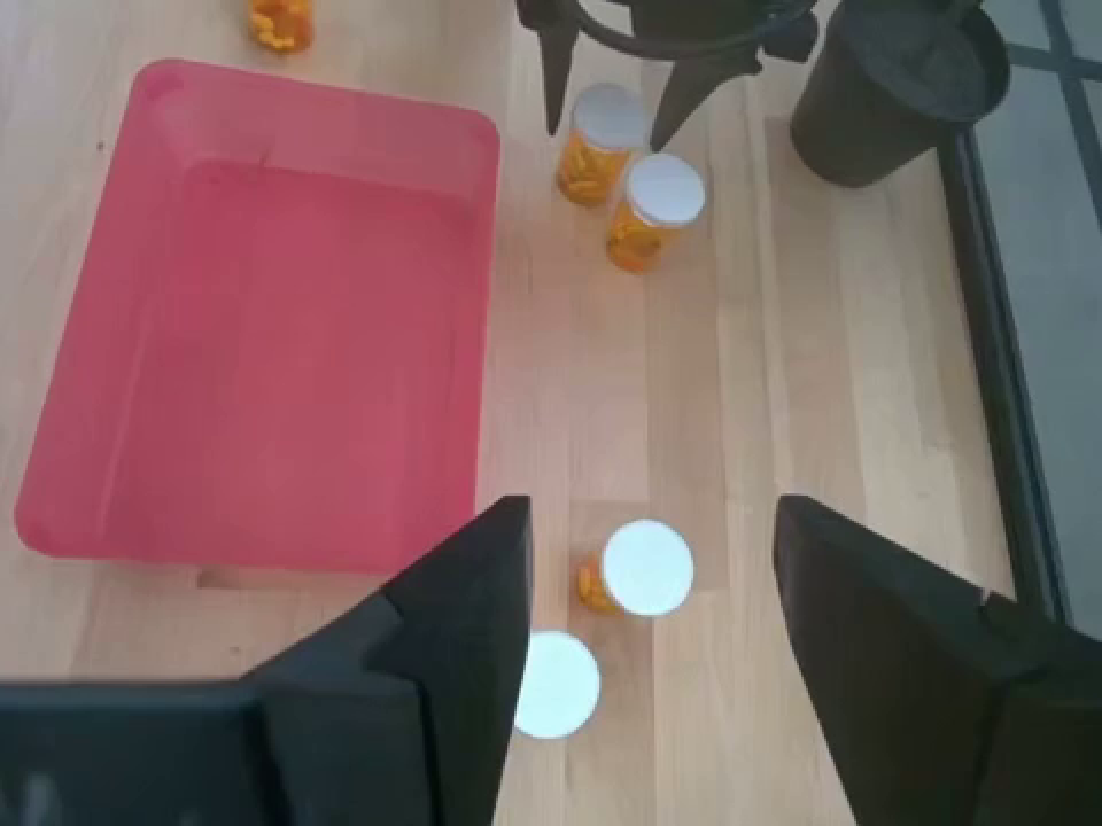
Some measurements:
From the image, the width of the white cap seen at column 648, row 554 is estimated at 0.044 meters.
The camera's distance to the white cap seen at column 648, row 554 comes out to 0.355 meters.
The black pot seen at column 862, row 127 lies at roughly 0.475 meters from the camera.
